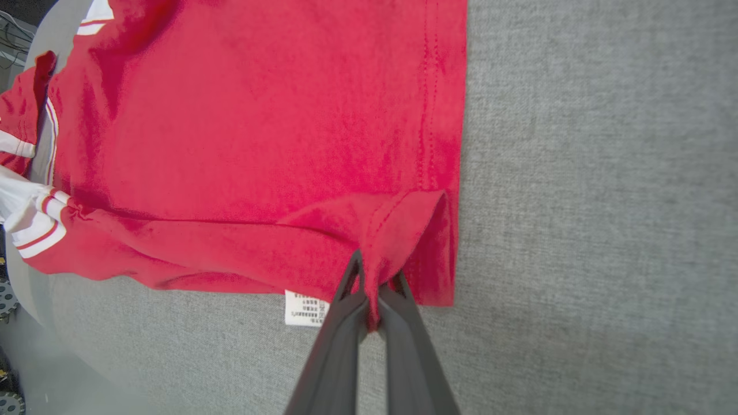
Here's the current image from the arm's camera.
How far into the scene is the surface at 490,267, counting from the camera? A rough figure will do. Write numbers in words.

Ten centimetres

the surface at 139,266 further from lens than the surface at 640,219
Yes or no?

Yes

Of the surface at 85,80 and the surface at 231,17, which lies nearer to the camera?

The surface at 231,17

